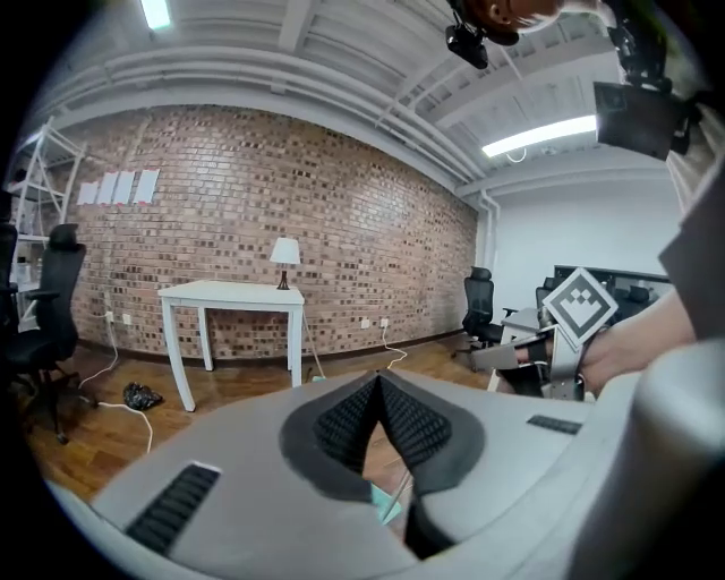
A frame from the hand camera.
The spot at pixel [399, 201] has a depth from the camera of 1.83 meters.
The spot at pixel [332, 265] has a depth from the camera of 1.55 meters.
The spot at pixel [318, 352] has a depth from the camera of 1.56 meters.
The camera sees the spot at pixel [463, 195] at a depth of 2.26 meters.
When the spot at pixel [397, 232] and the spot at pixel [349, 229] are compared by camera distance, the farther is the spot at pixel [397, 232].
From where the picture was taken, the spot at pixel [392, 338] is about 2.01 meters away.
